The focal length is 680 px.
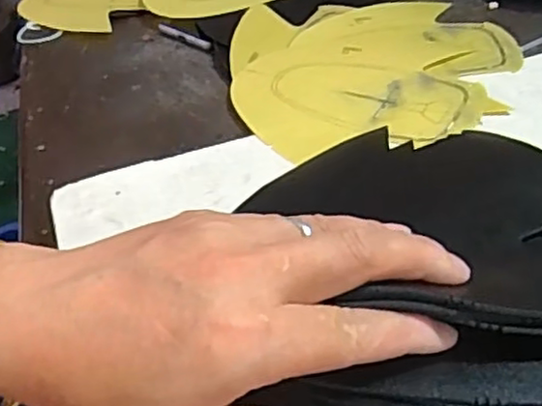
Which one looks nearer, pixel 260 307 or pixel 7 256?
pixel 260 307

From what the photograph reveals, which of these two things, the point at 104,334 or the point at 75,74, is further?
the point at 75,74

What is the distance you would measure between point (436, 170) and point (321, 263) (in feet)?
0.467

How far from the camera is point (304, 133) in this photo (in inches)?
19.64

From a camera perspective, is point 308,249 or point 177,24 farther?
point 177,24

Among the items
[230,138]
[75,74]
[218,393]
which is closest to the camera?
[218,393]

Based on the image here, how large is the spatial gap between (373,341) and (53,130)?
1.257 feet

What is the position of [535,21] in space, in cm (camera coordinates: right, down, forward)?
(23.6, -16.2, 60.4)

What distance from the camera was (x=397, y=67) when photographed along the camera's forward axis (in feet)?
1.760

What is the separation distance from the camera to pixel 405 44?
1.858ft

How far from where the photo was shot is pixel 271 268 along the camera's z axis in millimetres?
229

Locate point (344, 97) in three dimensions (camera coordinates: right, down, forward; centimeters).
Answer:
(5.6, -8.1, 51.8)

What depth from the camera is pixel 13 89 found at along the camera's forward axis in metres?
1.857

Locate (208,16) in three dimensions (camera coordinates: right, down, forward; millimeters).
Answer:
(-58, -173, 625)

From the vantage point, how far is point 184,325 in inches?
8.53

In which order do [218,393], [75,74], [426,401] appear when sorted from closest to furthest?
[218,393]
[426,401]
[75,74]

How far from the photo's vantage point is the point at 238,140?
49.2cm

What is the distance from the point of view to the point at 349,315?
0.777ft

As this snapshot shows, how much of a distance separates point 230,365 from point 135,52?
46.6cm

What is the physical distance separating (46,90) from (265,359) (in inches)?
17.16

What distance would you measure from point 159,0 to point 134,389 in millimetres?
519

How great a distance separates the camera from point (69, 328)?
227mm

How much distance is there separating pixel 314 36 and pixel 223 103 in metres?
0.113
